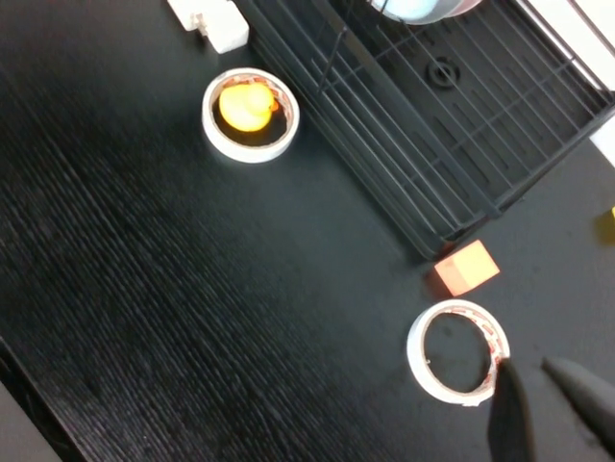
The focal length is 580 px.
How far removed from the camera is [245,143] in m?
0.568

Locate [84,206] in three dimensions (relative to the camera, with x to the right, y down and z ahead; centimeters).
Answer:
(-19.4, -3.3, 51.6)

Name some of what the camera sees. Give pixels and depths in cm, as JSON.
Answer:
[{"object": "table", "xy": [144, 289], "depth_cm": 50.8}]

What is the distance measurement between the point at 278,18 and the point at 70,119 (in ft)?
0.751

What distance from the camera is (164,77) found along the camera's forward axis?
0.567 m

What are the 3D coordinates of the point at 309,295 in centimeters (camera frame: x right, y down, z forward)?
(0.4, 4.8, 54.0)

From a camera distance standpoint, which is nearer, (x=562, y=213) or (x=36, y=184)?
(x=36, y=184)

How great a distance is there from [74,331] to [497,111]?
0.478m

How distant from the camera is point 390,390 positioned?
53.2 centimetres

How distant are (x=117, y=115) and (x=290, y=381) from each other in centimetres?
29.1

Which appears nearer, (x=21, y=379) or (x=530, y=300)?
(x=21, y=379)

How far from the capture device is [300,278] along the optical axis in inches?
21.37

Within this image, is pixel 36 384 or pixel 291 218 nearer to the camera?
pixel 36 384

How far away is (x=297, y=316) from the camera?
53.2 cm

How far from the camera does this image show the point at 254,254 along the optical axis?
539 millimetres

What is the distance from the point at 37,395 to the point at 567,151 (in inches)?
20.38

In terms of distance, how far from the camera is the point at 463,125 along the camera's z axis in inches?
24.43

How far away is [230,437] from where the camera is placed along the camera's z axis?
0.489 metres
